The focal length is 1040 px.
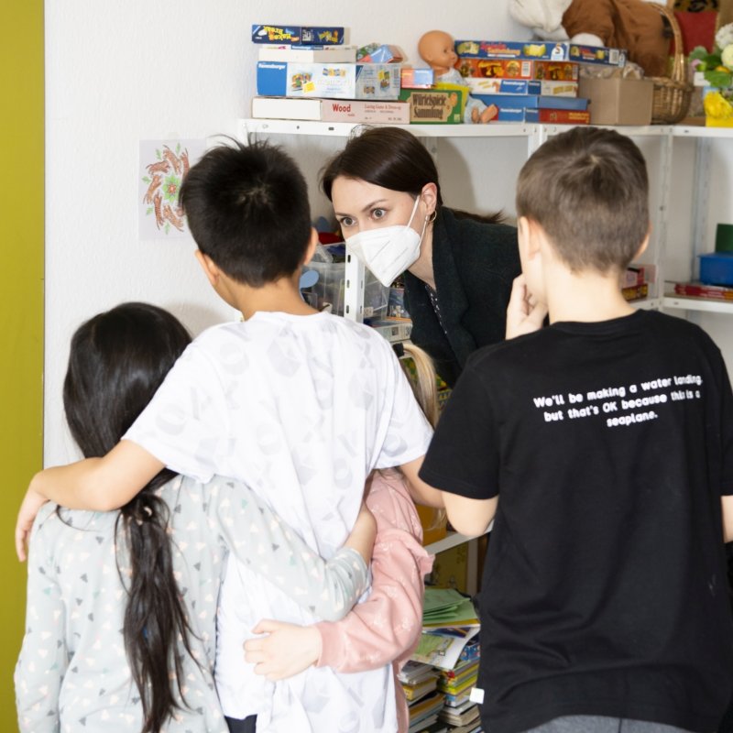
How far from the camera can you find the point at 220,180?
1268 mm

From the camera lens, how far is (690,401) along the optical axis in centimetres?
109

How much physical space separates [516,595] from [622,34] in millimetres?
2451

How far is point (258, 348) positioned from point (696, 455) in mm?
495

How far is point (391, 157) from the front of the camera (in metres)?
1.92

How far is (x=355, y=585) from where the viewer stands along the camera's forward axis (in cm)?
122

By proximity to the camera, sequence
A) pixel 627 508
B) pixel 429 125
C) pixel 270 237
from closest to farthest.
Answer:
pixel 627 508
pixel 270 237
pixel 429 125

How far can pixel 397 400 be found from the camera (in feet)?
4.32

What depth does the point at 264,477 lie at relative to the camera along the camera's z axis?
120cm

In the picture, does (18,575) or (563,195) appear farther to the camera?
(18,575)

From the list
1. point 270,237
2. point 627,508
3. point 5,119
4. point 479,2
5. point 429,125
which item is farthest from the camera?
point 479,2

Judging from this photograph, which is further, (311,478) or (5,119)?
(5,119)

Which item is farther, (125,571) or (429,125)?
(429,125)

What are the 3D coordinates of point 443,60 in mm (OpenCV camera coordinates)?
(194, -774, 2621)

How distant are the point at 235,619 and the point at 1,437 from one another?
85cm

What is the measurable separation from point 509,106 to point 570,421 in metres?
1.70

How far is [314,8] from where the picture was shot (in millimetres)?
2424

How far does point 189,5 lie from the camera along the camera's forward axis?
2146 millimetres

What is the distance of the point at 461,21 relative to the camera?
9.36 feet

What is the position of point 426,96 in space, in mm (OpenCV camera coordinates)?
(134, -601, 2305)

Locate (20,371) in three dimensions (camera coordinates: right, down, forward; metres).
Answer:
(-0.64, 0.01, 1.92)

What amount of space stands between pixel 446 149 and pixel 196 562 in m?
1.92

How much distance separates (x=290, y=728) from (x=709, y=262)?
2490 millimetres
